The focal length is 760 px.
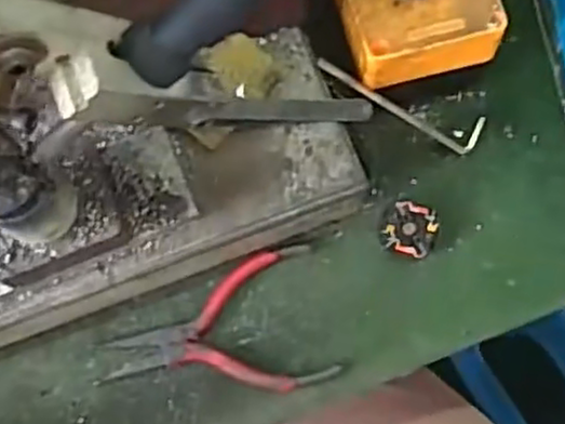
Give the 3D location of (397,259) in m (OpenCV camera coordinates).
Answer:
(0.061, 0.025, 0.400)

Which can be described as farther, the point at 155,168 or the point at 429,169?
the point at 429,169

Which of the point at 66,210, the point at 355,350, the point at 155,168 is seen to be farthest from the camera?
the point at 355,350

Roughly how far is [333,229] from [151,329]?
0.109 metres

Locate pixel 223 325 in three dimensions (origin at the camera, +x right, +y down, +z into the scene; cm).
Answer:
(-3.1, 5.9, 39.5)

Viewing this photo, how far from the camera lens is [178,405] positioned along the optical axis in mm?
389

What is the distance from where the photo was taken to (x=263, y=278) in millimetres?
403

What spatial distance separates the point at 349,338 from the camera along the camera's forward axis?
0.392 meters

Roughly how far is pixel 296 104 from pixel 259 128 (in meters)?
0.022

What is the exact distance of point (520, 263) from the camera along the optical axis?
1.307ft

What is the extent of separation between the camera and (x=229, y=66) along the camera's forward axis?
369mm

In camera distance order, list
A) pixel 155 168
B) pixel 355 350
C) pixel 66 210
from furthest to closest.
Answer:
pixel 355 350
pixel 155 168
pixel 66 210

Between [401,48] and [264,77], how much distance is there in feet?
0.223

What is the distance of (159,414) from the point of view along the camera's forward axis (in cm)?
38.7

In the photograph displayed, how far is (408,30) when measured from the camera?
0.365 m

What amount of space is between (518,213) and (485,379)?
55.3 centimetres

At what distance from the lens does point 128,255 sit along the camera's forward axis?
0.357 meters

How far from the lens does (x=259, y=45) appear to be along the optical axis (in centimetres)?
38.1

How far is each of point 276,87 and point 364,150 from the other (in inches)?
2.72

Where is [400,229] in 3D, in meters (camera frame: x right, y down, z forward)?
(0.062, 0.009, 0.397)

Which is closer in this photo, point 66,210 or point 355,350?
point 66,210

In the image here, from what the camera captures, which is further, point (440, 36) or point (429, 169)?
point (429, 169)
